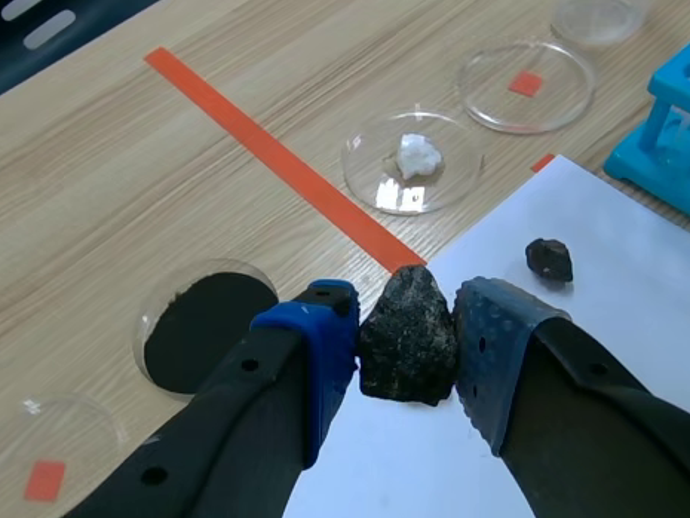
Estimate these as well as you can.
the small red square at (45, 481) camera depth = 0.303 m.
measured distance the small red square at (45, 481) to the spot at (117, 483) = 0.281 m.
the spot at (117, 483) distance to camera = 0.072 m.
est. distance the spot at (396, 333) to the spot at (540, 487) = 0.048 m.
distance from the spot at (186, 198) to the spot at (21, 116) = 0.193 m.
